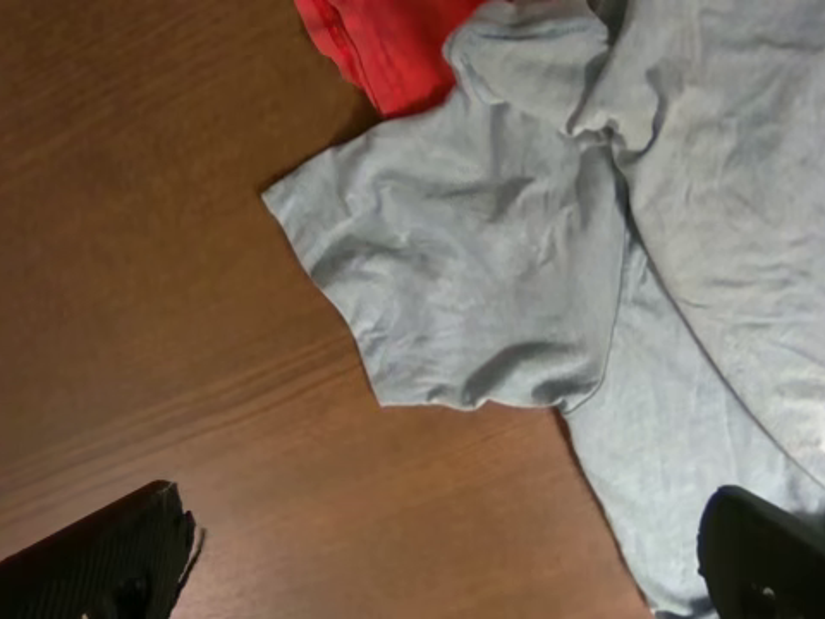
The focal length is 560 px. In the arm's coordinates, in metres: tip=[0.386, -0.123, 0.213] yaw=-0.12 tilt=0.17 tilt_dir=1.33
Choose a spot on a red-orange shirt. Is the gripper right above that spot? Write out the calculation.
Red-orange shirt: at (389, 42)
Going straight down, the gripper lands at: (437, 271)
Offset right in the picture ≈ -0.024 m
Offset up in the picture ≈ 0.114 m
Picture right, in the arm's axes = (cos(yaw), sin(yaw)) = (cos(-0.12), sin(-0.12)) = (0.993, -0.120)
Picture up, in the arm's axes = (-sin(yaw), cos(yaw)) = (0.120, 0.993)
Move = offset right × picture right + offset up × picture up = -0.024 × (0.993, -0.120) + 0.114 × (0.120, 0.993) = (-0.010, 0.116) m
New position = tip + move = (0.386, -0.123) + (-0.010, 0.116) = (0.376, -0.007) m
Length of the move = √((-0.010)² + 0.116²) = 0.116 m
Lined up (within 0.02 m)? 0.116 ≥ 0.02, so no
